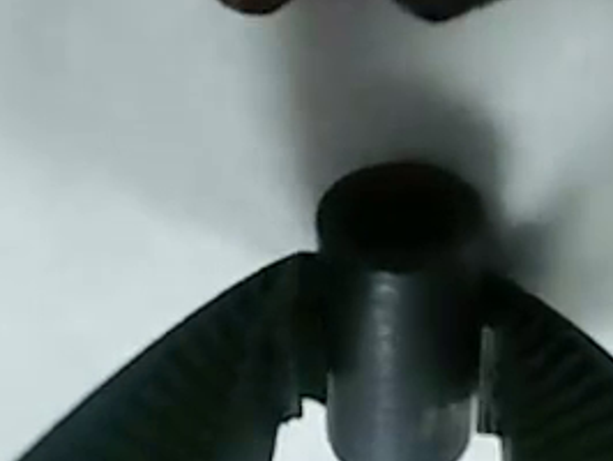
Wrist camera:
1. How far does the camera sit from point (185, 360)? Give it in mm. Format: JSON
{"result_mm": 113}
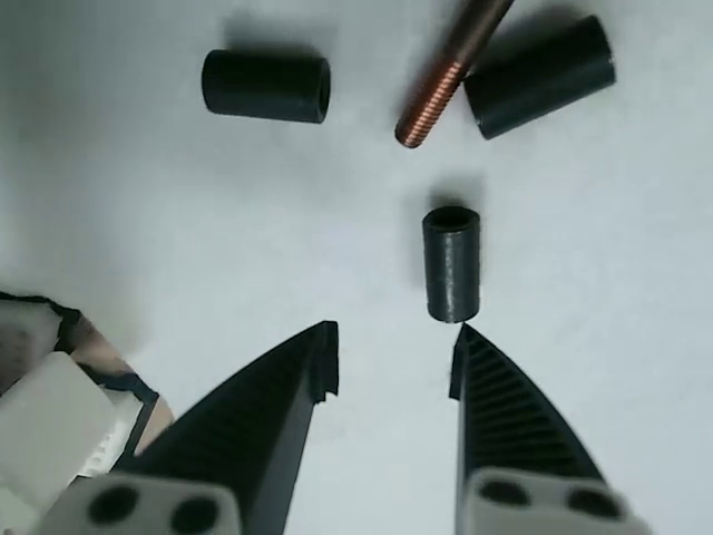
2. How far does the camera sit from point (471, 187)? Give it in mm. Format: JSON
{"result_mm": 158}
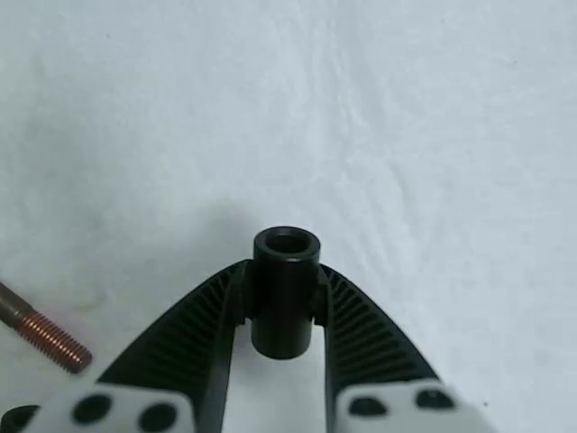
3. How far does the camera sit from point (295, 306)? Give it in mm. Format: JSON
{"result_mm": 124}
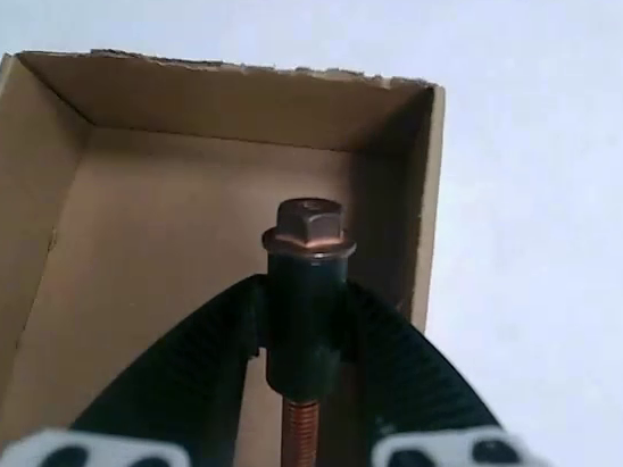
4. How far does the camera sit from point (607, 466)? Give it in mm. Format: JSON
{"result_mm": 173}
